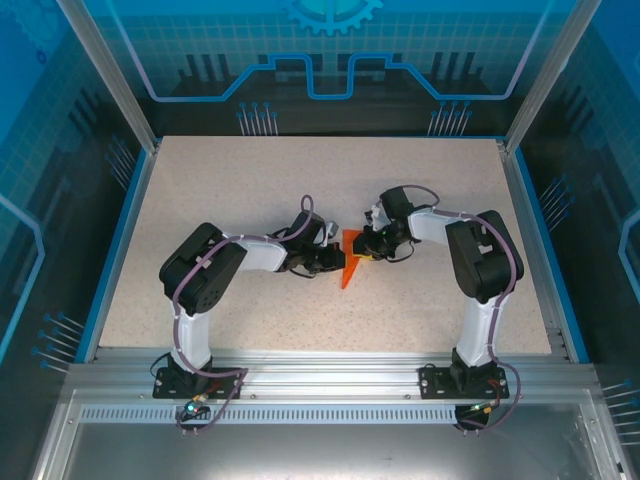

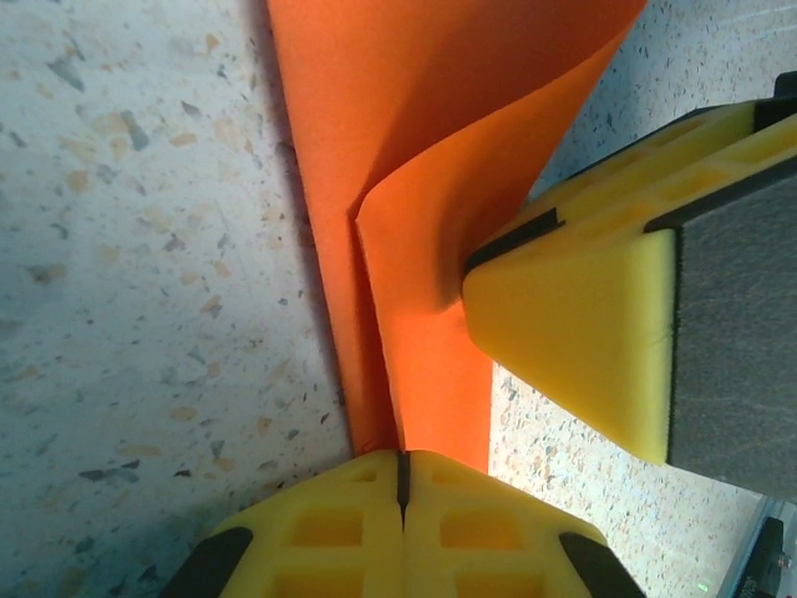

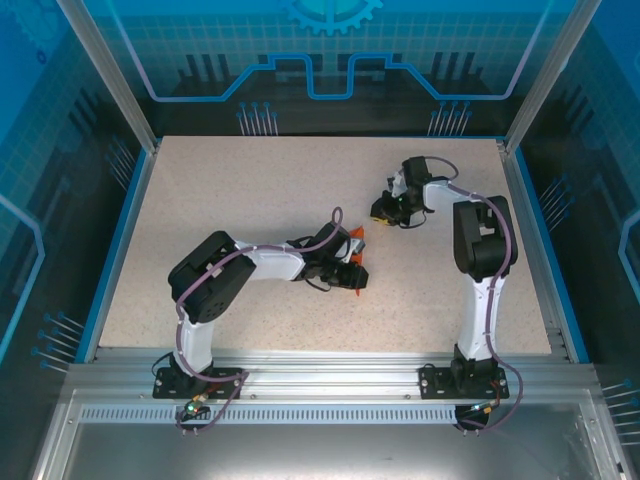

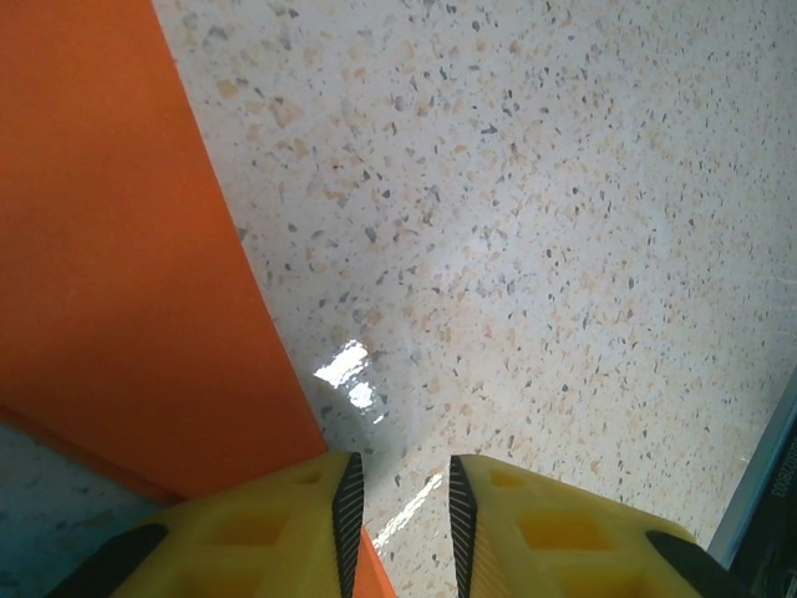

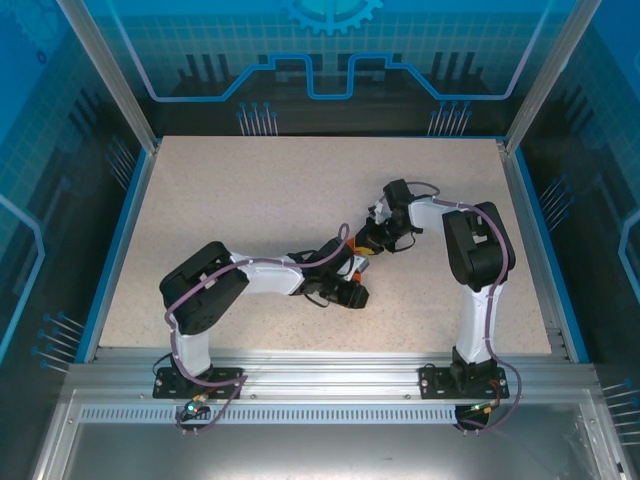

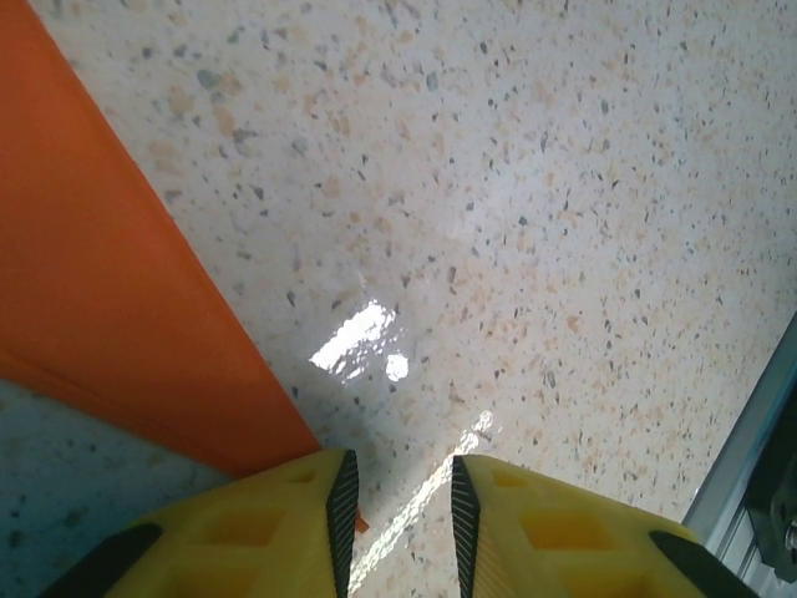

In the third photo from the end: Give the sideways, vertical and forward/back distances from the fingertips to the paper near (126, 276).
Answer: 3.8 cm left; 4.6 cm up; 0.8 cm back.
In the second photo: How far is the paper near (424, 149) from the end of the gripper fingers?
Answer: Roughly 6.2 cm.
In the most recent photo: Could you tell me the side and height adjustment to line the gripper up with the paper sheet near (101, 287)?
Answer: 4.2 cm left; 4.4 cm up.
